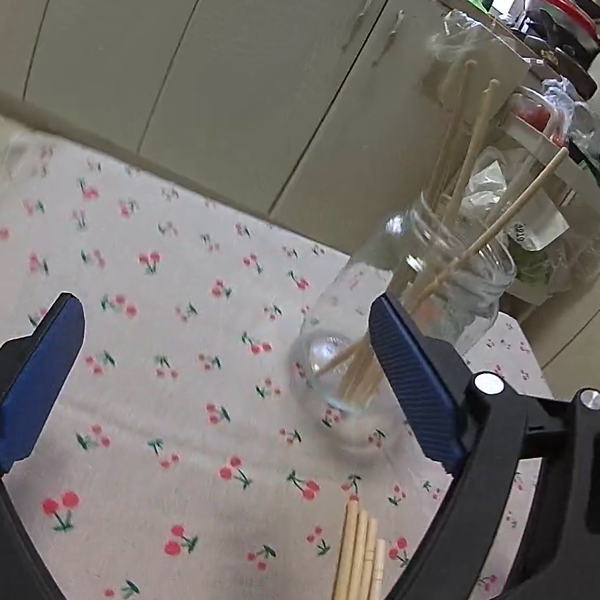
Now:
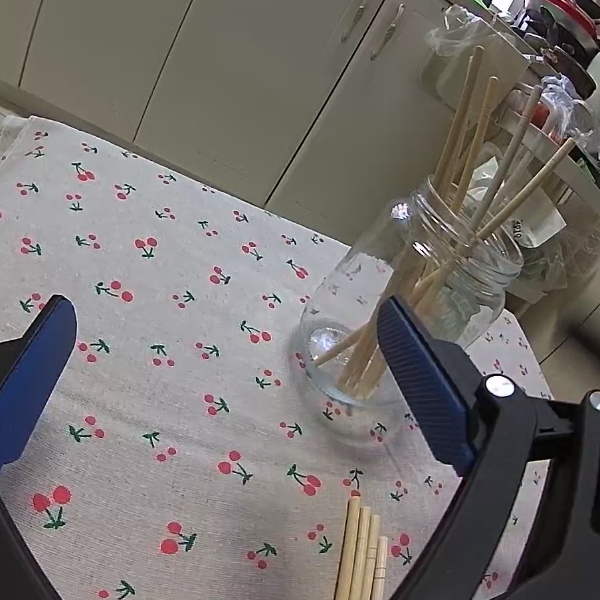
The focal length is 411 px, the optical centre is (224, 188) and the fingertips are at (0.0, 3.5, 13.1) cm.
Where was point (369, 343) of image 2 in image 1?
[367, 351]
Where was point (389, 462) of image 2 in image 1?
[387, 468]
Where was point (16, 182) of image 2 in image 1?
[23, 201]
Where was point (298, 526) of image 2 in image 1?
[297, 529]
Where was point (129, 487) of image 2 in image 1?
[134, 492]
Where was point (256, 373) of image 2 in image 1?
[257, 383]
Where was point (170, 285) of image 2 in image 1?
[173, 299]
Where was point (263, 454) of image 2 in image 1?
[264, 461]
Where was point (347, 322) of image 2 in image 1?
[347, 332]
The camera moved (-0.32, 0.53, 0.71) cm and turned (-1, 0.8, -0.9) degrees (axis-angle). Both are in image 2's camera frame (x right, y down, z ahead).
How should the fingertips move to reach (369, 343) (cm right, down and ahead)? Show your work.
Match in image 1: (367, 351)
Lens distortion: too large to triangulate
Depth by eye ≈ 18.9 cm
Right of the camera ≈ 7.4 cm
Down from the camera ≈ 7.9 cm
From the fingertips = (right, down, depth) - fingertips = (7.4, 7.9, 18.9) - (0.0, 3.5, 13.1) = (7.4, 4.4, 5.8) cm
If I closed now, would that point be between the fingertips? no
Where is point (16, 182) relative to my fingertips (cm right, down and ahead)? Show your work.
Match in image 1: (23, 201)
Lens distortion: too large to triangulate
Depth by eye ≈ 22.0 cm
Right of the camera ≈ -12.3 cm
Down from the camera ≈ -0.4 cm
From the fingertips = (right, down, depth) - fingertips = (-12.3, -0.4, 22.0) - (0.0, 3.5, 13.1) = (-12.3, -3.9, 8.9) cm
If I closed now, would that point be between the fingertips? no
